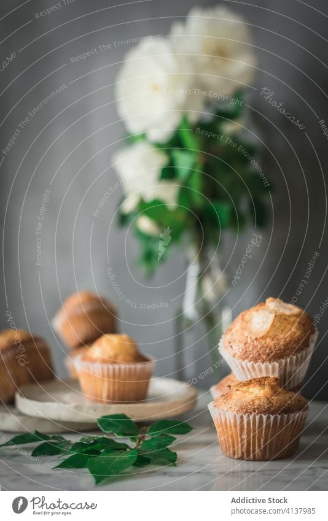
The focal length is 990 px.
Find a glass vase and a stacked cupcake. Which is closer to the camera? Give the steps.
Glass vase: at (202, 319), depth ≈ 95.4 cm
Stacked cupcake: at (264, 381), depth ≈ 68.8 cm
Depths: 68.8 < 95.4
Answer: stacked cupcake
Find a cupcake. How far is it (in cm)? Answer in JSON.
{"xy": [258, 420], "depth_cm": 67.6}
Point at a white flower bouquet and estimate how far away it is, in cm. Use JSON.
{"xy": [187, 134], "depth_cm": 90.1}
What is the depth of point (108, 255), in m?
1.153
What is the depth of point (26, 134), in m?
1.176
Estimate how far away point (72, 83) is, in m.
1.128
